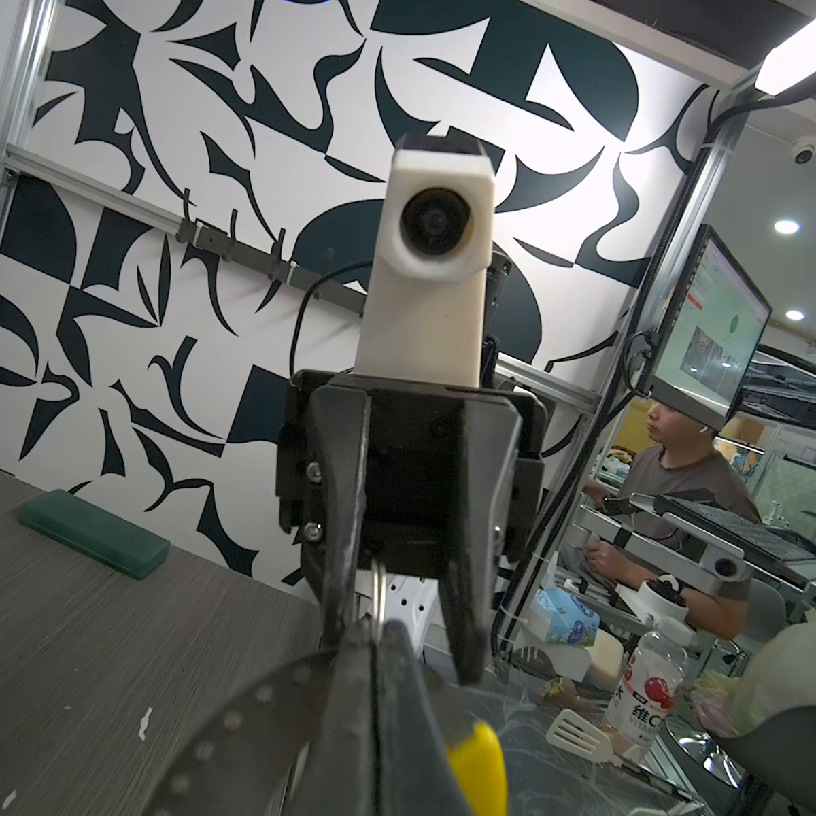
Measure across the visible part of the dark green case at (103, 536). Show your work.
Actual size ~ 20.0 cm
Opposite edges: (30, 501), (160, 564)
Size in pixels = sqrt((160 - 30)**2 + (564 - 501)**2) = 144 px
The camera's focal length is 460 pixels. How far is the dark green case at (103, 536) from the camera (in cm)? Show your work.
Distance = focal length * actual size / size in pixels = 460 * 20.0 / 144 = 63.9 cm
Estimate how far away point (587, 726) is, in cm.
65.4
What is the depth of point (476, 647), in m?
0.119
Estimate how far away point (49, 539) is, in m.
0.623
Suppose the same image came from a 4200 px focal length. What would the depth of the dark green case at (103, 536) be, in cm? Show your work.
Distance = focal length * actual size / size in pixels = 4200 * 20.0 / 144 = 583.3 cm
